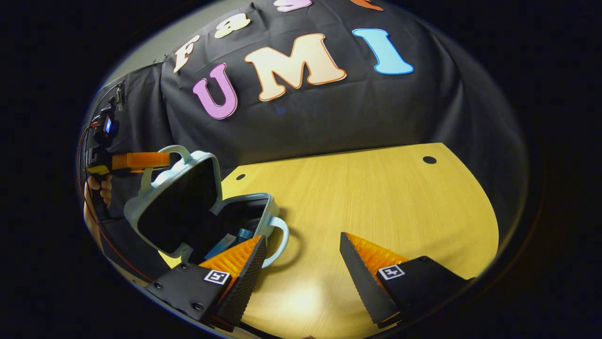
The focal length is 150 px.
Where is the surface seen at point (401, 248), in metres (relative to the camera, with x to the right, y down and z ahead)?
(0.226, 0.192, 0.242)

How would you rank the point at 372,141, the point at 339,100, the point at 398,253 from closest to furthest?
the point at 398,253 → the point at 339,100 → the point at 372,141

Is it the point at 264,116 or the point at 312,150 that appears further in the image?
the point at 312,150

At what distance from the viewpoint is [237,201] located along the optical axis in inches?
18.12

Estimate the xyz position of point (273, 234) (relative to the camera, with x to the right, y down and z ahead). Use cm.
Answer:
(-7.9, 19.7, 39.1)

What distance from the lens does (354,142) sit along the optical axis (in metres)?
0.636

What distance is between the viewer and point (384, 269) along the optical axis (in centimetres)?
6.5

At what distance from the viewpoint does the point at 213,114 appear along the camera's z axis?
63.9 cm

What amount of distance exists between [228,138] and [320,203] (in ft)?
2.043

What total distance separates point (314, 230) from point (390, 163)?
0.407 metres

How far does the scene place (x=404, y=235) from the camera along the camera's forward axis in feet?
0.877

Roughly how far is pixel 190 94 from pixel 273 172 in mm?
727

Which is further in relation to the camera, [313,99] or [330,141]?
[330,141]

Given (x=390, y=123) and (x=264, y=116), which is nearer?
(x=390, y=123)

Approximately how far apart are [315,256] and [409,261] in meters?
0.282

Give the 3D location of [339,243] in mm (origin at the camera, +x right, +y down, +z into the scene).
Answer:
(90, 187, 314)

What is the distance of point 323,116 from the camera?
0.583m

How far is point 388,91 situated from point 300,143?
48.5cm

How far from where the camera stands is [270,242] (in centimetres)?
37.0

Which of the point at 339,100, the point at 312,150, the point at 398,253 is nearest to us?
the point at 398,253

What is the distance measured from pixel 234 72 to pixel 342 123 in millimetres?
567

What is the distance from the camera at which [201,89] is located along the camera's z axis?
544 mm

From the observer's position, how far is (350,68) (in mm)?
432
